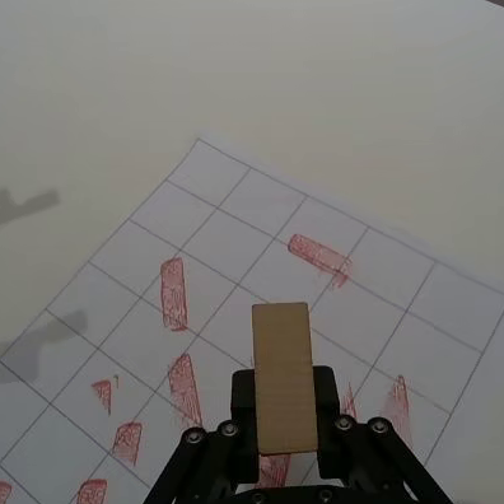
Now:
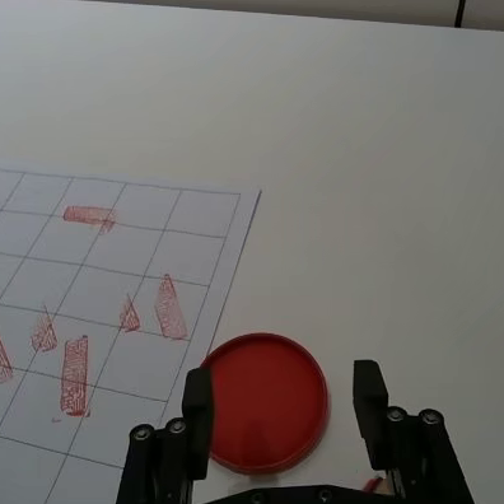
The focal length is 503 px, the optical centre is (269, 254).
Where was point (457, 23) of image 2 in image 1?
out of view
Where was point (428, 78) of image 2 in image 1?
out of view
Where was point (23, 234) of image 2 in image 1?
[239, 252]
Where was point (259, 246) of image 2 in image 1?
out of view
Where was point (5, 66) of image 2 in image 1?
[251, 15]
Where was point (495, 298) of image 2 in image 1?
out of view
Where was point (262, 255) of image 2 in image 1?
out of view
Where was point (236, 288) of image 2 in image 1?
[484, 430]
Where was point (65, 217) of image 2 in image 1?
[290, 246]
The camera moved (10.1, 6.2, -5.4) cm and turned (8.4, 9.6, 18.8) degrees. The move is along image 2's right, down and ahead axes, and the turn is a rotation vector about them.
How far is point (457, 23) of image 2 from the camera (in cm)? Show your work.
In image 1: out of view, so can't triangulate
Depth by eye ≈ 36.6 cm
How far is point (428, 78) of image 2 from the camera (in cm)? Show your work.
In image 1: out of view, so can't triangulate
Depth by eye ≈ 34.1 cm
